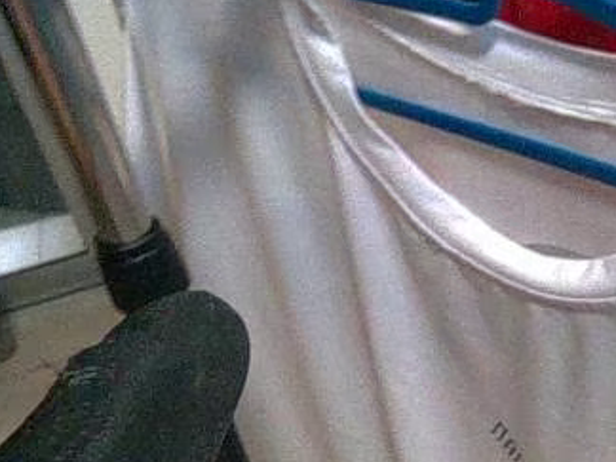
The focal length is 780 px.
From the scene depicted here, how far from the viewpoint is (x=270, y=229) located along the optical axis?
15.15 inches

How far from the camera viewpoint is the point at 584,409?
0.313 metres

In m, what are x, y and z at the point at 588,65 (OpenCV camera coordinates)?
(0.093, -0.055, 0.251)

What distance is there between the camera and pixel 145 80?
369 mm

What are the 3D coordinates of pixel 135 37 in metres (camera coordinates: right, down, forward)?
(-0.074, -0.085, 0.362)

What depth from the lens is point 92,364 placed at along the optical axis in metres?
0.083

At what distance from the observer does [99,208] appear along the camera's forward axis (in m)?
0.283

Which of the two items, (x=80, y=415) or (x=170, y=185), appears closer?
(x=80, y=415)

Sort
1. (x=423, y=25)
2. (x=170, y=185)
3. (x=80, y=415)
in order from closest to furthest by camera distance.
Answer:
(x=80, y=415) → (x=423, y=25) → (x=170, y=185)

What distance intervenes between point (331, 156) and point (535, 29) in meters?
0.100

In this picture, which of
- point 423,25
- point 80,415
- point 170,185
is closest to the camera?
point 80,415

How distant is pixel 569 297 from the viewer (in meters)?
0.286

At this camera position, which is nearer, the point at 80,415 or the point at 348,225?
the point at 80,415

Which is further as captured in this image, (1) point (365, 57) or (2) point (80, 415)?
(1) point (365, 57)

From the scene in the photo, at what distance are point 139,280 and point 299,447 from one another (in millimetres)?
227

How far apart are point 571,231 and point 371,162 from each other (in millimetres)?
88

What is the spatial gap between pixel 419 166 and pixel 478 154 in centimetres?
2.9

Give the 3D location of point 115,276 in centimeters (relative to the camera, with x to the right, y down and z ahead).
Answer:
(-6.8, 1.7, 29.2)

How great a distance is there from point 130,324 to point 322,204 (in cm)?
26.7

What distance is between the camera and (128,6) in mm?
359

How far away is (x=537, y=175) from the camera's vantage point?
0.283 meters

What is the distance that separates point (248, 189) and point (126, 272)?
9.9cm

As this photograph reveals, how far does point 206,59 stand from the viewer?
1.149 feet
